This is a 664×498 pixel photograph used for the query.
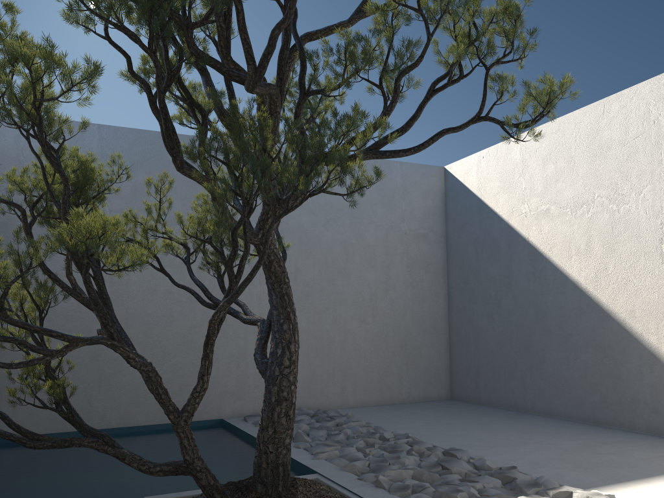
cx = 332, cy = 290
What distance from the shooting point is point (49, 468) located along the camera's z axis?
387cm

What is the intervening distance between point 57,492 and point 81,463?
732mm

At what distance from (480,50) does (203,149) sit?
1.15 meters

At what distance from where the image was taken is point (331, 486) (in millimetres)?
3197

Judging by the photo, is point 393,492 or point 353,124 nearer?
point 353,124

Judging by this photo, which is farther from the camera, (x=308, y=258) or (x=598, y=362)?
(x=308, y=258)

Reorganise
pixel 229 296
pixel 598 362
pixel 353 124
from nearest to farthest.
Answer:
pixel 353 124
pixel 229 296
pixel 598 362

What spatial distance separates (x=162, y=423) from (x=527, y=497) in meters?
3.59

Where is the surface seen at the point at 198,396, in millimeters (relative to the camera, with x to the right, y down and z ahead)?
(-583, 461, 2497)

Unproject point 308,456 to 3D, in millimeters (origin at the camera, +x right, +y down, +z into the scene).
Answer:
(-156, 1123, 3889)

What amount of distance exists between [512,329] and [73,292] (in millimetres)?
4492

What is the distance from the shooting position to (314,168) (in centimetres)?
202

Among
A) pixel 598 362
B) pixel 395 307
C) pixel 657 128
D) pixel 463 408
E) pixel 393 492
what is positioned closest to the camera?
pixel 393 492

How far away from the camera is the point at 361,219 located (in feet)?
20.8

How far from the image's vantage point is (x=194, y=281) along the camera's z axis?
10.2 ft

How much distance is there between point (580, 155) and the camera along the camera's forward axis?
505cm

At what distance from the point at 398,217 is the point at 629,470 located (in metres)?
3.81

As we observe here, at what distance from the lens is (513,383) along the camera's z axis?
5759 millimetres

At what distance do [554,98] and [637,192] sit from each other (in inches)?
108

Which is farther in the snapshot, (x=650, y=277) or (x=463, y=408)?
(x=463, y=408)

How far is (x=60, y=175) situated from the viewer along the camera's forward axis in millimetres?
1937

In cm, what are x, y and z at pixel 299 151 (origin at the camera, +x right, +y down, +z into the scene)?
(-12, -51, 211)

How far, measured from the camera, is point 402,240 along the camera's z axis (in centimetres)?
654
